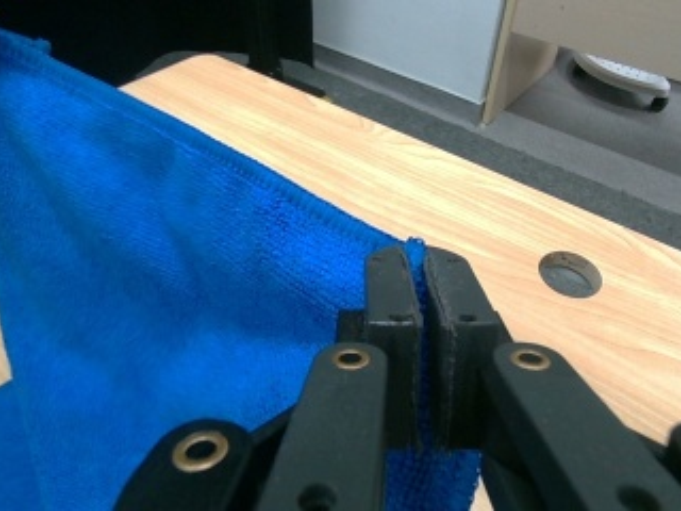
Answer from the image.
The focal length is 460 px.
For this image, determine the depth of the point at (469, 377). Answer: The point at (469, 377) sits 7.6 cm from the camera.
For this photo, is the point at (533, 335) or the point at (460, 420) closer to the camera? Answer: In the comparison between the point at (533, 335) and the point at (460, 420), the closer to the camera is the point at (460, 420).
What's the range from the camera to the point at (443, 143)? Answer: From the viewpoint of this photo, the point at (443, 143) is 149.5 cm away.
Has the point at (541, 211) got more than 20 cm of space between it and the camera? Return a boolean. Answer: True
Estimate the true distance between the point at (443, 143) and the point at (541, 211). Answer: The estimated distance from the point at (541, 211) to the point at (443, 143) is 114.2 cm.
